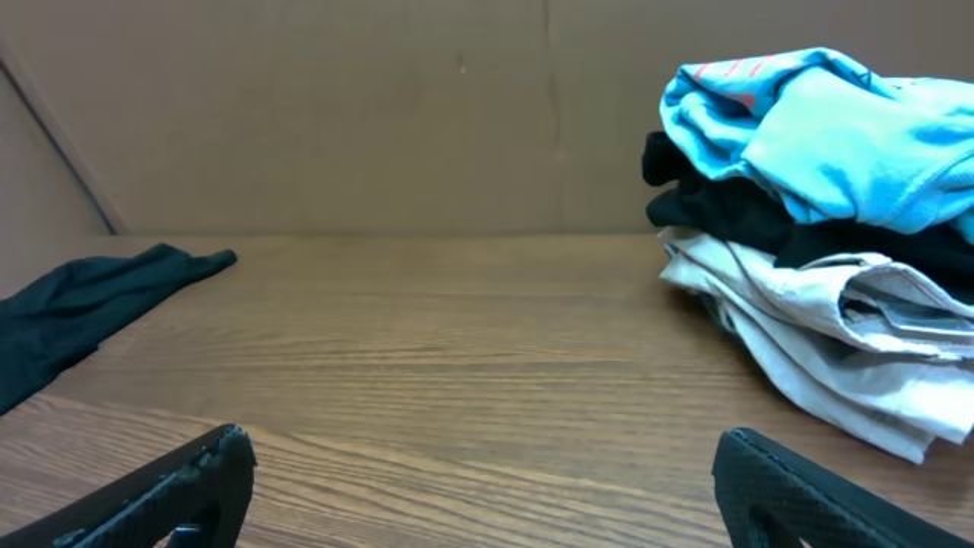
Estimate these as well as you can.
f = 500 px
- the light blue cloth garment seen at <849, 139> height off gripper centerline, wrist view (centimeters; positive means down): -2.5
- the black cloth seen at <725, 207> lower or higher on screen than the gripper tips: higher
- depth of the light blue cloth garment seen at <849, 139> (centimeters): 27.7
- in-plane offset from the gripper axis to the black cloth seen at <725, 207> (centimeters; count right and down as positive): [17.7, 3.6]
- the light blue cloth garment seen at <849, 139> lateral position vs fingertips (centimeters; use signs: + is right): 20.7
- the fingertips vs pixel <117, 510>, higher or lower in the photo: higher
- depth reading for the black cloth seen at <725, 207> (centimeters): 36.2
